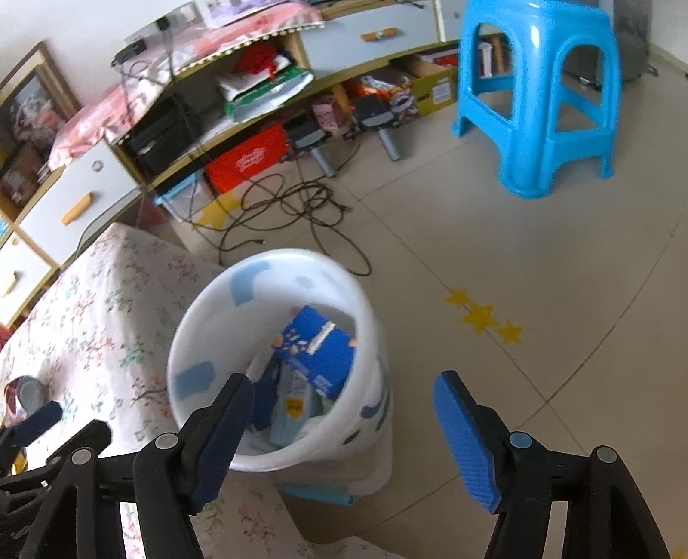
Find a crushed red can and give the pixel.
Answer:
(24, 394)

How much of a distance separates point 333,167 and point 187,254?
1.469ft

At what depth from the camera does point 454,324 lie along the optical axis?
473 mm

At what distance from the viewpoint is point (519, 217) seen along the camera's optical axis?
53.4 cm

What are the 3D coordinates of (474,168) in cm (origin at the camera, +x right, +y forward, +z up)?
(33.2, 63.5, 30.1)

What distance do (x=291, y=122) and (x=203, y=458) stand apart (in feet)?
2.822

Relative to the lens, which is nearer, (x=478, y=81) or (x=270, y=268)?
(x=270, y=268)

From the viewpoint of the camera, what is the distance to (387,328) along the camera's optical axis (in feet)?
1.648

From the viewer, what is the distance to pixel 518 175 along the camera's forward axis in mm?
523

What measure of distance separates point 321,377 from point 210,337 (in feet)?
0.390

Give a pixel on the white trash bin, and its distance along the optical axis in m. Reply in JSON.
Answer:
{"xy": [202, 310], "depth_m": 0.270}

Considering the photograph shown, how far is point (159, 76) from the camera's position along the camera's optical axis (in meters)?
0.466

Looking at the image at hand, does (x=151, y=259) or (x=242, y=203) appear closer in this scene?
(x=151, y=259)

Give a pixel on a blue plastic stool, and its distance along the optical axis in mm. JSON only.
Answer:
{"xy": [540, 86], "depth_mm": 342}

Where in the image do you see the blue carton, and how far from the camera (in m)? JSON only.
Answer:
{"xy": [318, 353], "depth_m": 0.281}

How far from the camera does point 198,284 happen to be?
428 mm

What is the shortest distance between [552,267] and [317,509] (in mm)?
603

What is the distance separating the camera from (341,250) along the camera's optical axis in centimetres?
61.1

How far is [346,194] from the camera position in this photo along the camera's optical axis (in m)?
0.692

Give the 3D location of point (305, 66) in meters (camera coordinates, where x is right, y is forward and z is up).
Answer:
(-0.093, 0.603, 0.582)

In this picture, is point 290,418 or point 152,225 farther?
point 152,225
